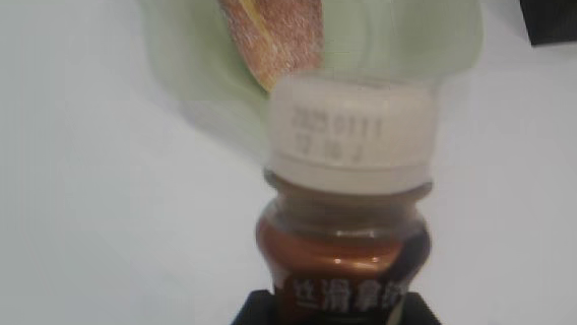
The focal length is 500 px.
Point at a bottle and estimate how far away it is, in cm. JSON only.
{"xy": [332, 245], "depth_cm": 9.0}
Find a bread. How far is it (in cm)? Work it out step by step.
Position in the image: (271, 8)
Edge pixels: (230, 30), (322, 30)
Size in pixels = 322 − 230 = 92 px
Physical size ≈ 5.4 cm
Distance from the camera = focal length × physical size ÷ size in pixels = 500 × 5.4 ÷ 92 = 29.3 cm
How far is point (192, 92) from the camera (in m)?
0.29
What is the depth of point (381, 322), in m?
0.10
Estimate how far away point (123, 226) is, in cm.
31.0
